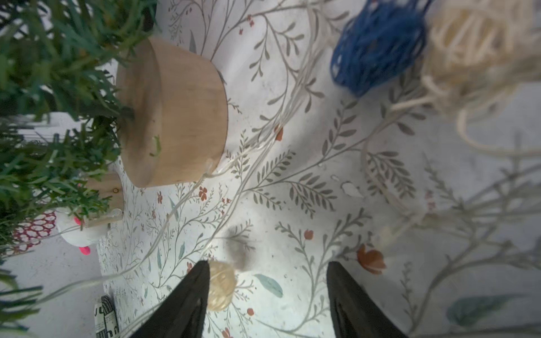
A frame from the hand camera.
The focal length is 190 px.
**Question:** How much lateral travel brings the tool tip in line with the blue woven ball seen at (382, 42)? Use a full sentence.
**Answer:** The lateral shift required before the jaws line up with the blue woven ball seen at (382, 42) is 44mm to the right.

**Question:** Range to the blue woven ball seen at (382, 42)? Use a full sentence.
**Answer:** The camera is separated from the blue woven ball seen at (382, 42) by 73mm.

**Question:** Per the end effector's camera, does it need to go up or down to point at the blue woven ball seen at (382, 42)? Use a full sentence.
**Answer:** In image space, the end effector points at the blue woven ball seen at (382, 42) after moving up.

